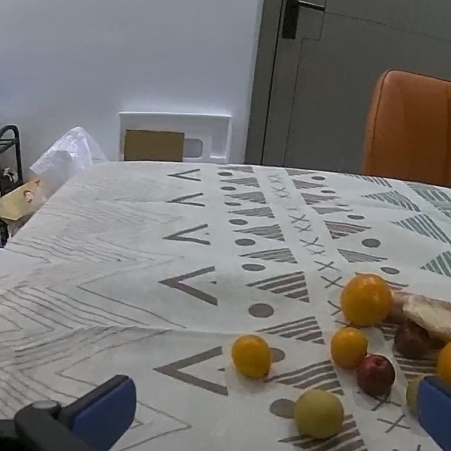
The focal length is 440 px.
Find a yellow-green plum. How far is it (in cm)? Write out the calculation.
Location: (318, 414)
Opposite edges: (293, 410), (344, 420)
Size in the image = sqrt((344 - 293)**2 + (420 - 410)**2) = 52 px
Physical size ~ 2.8 cm
Distance from the camera = focal length * physical size / size in the image = 440 * 2.8 / 52 = 23.7 cm
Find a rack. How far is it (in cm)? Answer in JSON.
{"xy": [17, 154], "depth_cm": 161.1}
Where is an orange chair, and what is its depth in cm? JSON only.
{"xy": [450, 141], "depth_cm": 89.2}
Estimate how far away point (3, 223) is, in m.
1.508
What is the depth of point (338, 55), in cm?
161.5
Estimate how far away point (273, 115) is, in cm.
172.6
